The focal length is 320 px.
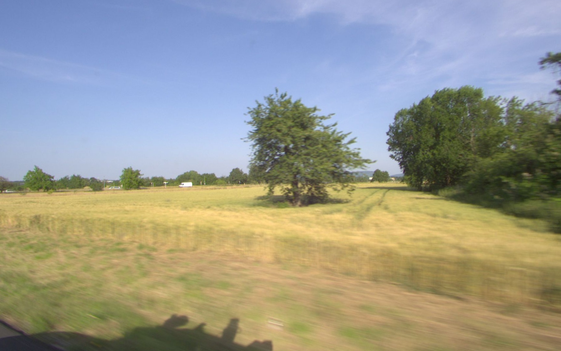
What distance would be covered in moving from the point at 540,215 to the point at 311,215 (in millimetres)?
8579

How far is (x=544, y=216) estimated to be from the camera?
37.4 ft

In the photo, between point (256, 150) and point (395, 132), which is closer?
point (256, 150)

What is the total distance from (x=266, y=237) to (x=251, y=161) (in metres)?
17.4

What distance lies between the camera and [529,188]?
15275 mm

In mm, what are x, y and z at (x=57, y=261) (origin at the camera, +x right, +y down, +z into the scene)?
(-4586, 1704, 6511)

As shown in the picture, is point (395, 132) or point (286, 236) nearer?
point (286, 236)

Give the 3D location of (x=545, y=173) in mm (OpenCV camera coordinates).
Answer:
(12638, -97, 15181)

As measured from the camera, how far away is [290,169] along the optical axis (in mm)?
22533

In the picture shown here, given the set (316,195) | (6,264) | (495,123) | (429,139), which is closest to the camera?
(6,264)

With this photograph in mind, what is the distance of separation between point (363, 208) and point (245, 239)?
43.9ft

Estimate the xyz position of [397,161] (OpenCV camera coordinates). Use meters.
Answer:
(20.19, -2.27, 55.04)

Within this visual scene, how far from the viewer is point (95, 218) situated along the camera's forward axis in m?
11.1

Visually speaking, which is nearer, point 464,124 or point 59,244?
point 59,244

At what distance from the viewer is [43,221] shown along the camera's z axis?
13.1m

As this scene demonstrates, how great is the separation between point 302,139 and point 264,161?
3.51m

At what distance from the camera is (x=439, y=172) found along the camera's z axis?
4704 centimetres

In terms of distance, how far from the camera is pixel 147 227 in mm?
9694

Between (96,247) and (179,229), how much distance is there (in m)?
2.03

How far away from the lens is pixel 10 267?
20.2ft

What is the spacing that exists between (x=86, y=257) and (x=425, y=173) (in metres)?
48.2

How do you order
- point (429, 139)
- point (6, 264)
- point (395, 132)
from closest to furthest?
point (6, 264) → point (429, 139) → point (395, 132)

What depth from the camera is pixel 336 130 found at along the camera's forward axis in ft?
77.6
